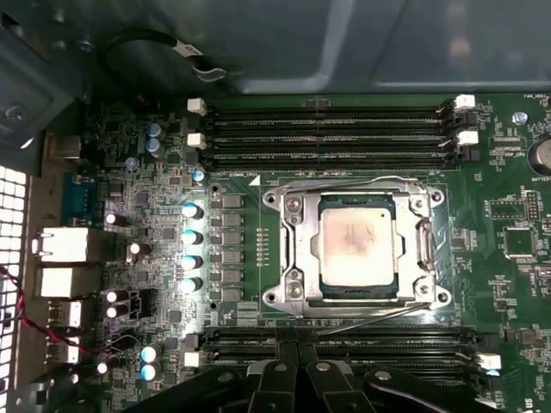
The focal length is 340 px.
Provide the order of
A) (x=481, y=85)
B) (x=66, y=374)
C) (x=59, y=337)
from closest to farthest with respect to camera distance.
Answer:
(x=59, y=337)
(x=66, y=374)
(x=481, y=85)

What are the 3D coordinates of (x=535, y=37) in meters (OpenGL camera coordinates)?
(0.119, 0.080, -0.154)

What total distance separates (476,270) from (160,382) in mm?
185

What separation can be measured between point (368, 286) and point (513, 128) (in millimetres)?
128

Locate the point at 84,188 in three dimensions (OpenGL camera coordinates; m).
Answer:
(-0.109, 0.013, -0.193)

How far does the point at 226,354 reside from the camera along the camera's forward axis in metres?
0.18

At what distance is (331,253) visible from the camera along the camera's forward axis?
0.18 meters

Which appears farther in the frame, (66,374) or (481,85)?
(481,85)

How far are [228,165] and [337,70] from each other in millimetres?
80

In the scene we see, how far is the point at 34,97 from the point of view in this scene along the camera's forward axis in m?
0.14

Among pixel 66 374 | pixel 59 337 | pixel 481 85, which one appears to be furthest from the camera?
pixel 481 85

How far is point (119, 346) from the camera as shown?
6.88 inches

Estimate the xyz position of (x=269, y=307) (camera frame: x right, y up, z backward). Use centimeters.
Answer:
(-0.4, -5.3, -18.8)

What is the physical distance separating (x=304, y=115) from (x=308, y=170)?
0.03m

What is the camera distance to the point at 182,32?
0.505 feet

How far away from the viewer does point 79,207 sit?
0.19 m

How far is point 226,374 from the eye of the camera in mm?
107

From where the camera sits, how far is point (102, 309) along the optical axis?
19.0 centimetres

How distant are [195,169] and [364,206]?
0.10 meters

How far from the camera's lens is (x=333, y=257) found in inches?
7.23

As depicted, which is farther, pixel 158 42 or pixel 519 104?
pixel 519 104

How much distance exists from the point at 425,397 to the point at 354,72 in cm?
15.6

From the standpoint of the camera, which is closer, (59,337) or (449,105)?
(59,337)
